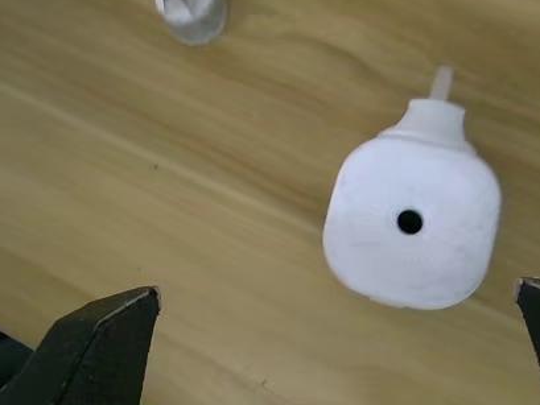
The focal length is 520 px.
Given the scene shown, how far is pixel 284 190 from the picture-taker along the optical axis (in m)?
0.25

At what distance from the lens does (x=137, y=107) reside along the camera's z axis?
26.7cm

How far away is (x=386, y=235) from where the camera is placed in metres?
0.17

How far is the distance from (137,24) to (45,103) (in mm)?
63

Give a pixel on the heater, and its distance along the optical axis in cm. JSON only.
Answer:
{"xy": [411, 219], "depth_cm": 17.1}

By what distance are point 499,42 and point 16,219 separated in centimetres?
25.1

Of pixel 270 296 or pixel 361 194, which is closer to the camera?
pixel 361 194

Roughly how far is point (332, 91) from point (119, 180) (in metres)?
0.11

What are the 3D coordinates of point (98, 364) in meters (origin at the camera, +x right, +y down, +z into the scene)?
(-0.024, 0.023, 0.072)

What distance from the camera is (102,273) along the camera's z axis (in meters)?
0.26

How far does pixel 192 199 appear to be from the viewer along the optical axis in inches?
10.10

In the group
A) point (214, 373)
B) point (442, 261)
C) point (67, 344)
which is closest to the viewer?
point (67, 344)

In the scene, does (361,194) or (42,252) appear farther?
(42,252)

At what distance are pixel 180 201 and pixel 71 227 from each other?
0.191 feet

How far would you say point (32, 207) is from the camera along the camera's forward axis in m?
0.27

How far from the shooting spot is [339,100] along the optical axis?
0.816 feet

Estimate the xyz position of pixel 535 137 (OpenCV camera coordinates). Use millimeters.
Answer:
(118, -29, 225)

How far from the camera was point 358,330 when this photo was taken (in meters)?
0.24
